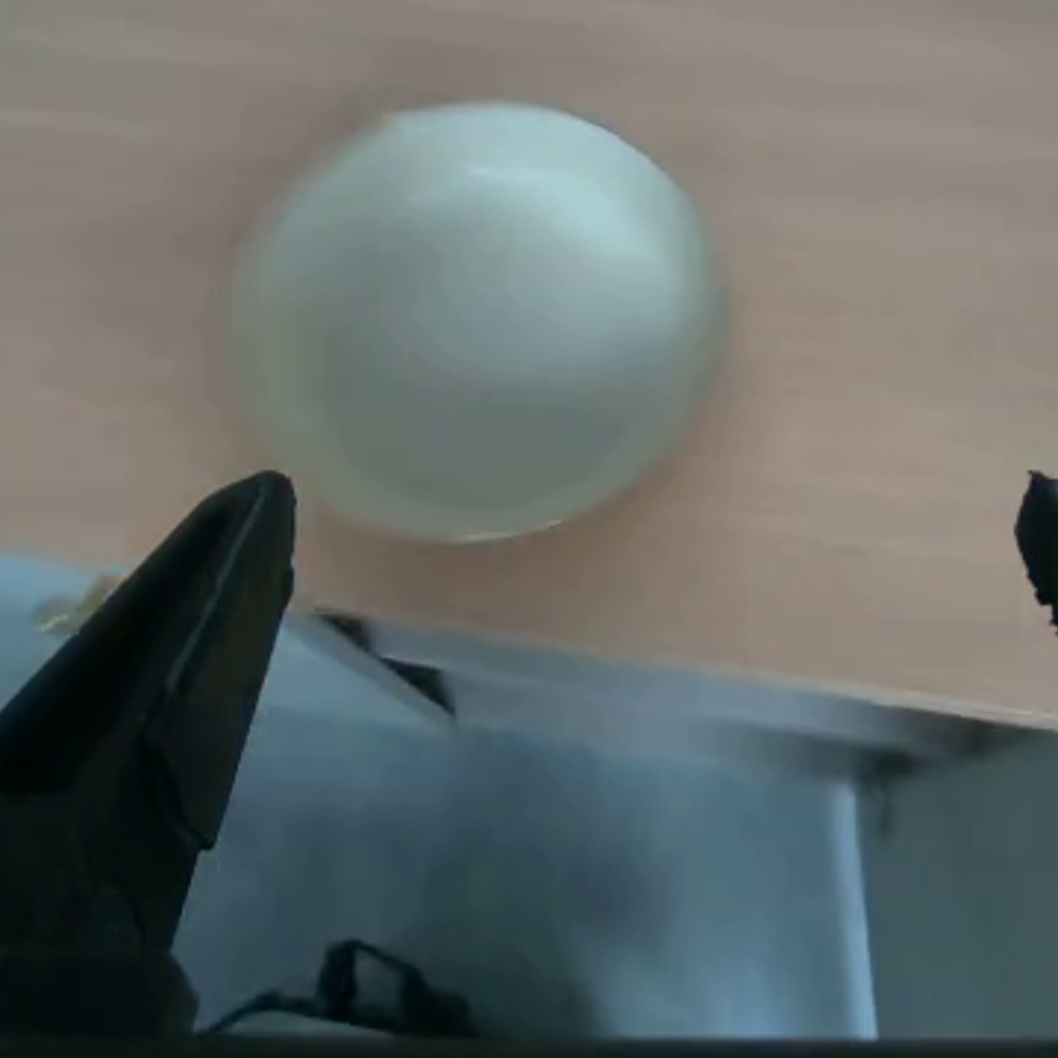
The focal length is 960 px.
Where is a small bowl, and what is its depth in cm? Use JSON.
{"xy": [483, 298], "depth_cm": 31.4}
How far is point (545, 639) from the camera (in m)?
0.28
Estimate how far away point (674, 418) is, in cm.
28.1
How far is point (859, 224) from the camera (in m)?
0.31
